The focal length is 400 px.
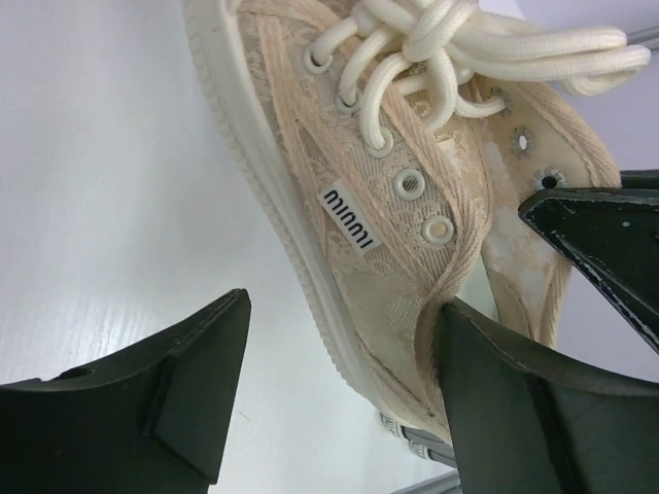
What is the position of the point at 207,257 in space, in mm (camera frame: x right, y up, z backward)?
(-84, -7, -267)

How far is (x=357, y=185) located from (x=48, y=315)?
18.3cm

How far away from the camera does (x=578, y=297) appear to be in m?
0.64

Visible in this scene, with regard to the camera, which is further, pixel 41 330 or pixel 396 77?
pixel 41 330

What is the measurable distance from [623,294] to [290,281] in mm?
230

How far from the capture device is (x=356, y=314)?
132mm

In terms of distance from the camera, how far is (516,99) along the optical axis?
0.402ft

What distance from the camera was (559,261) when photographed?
13.5 cm

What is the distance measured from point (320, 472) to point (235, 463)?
0.10 m

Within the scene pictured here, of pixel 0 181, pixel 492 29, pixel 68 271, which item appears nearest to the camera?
pixel 492 29

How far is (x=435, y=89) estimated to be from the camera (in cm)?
11.7

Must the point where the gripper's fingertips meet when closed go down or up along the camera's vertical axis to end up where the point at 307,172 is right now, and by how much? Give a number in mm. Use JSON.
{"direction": "up", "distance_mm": 42}

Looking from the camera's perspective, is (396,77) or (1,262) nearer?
(396,77)

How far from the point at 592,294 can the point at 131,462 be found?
71.0cm

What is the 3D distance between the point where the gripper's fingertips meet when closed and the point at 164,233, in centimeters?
14.6

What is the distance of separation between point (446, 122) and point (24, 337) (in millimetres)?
218

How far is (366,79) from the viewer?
11.4 cm

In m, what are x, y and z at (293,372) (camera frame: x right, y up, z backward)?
(-0.033, -0.100, -0.323)

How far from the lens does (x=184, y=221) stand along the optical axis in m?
0.26

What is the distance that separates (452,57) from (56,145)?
0.652 ft

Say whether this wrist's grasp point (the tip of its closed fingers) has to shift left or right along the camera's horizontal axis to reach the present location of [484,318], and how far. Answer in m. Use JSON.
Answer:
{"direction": "right", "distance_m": 0.040}

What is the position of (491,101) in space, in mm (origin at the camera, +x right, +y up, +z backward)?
(49, 46, -126)

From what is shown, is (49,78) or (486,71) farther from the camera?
(49,78)

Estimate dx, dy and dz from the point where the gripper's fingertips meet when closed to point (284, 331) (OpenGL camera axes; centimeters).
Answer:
(-4.0, -4.7, -16.6)

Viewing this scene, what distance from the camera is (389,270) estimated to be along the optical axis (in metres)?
0.12

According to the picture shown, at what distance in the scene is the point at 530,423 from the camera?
6.8cm

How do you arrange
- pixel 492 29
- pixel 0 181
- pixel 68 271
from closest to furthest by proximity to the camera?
pixel 492 29, pixel 0 181, pixel 68 271
